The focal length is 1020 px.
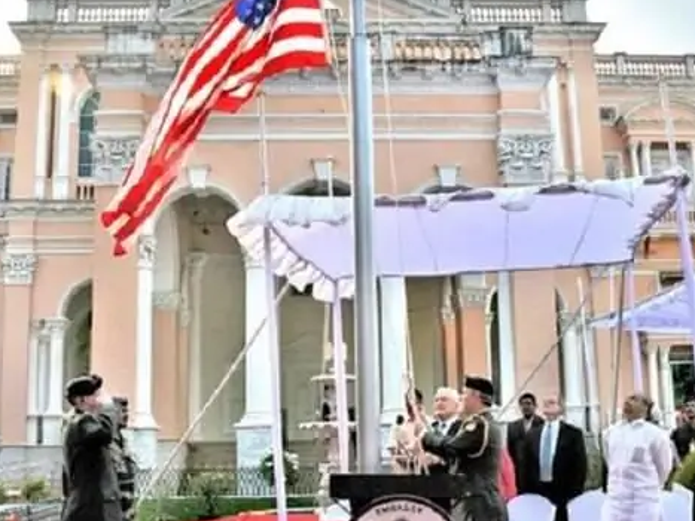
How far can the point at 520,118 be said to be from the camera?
2047 centimetres

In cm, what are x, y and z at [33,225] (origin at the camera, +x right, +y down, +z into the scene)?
(-856, -95, 2738)

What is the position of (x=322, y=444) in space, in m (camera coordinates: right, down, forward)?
(-0.51, 3.68, 20.40)

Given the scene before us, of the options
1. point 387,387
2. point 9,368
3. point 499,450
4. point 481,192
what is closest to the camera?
point 499,450

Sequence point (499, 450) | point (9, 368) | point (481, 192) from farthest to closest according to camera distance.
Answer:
point (9, 368) → point (481, 192) → point (499, 450)

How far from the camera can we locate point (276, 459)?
857 cm

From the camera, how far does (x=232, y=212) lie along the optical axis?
72.1 feet

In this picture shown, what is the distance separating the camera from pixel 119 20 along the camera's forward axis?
2892cm

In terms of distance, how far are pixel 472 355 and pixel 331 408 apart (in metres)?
4.50

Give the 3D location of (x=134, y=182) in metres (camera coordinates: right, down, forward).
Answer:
(-1.62, -0.59, 7.65)

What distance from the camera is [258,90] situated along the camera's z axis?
7.73 meters

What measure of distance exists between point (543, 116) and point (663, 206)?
12418 mm

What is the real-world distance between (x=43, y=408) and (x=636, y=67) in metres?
21.1

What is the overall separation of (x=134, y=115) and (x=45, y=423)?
10.1 metres

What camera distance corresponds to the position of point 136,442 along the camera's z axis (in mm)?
18828

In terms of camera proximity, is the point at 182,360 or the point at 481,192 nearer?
the point at 481,192

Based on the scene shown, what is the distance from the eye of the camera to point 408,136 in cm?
2042

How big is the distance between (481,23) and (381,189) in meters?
9.63

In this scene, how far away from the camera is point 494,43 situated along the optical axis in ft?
68.3

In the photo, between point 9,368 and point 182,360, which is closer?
point 182,360

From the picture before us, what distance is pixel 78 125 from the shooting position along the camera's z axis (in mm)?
29936

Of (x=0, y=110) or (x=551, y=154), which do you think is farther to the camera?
(x=0, y=110)

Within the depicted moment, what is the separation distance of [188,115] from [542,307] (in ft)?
43.5
